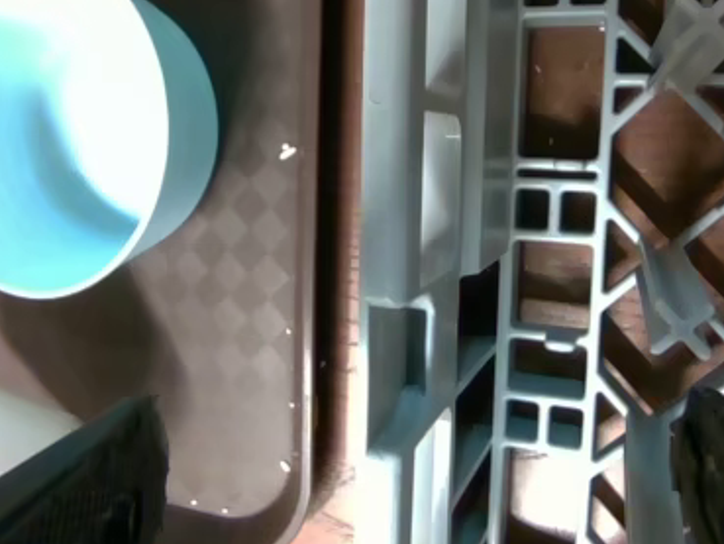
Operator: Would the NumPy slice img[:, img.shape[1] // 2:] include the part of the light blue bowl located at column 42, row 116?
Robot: no
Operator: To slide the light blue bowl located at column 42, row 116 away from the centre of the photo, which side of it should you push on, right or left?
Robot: right
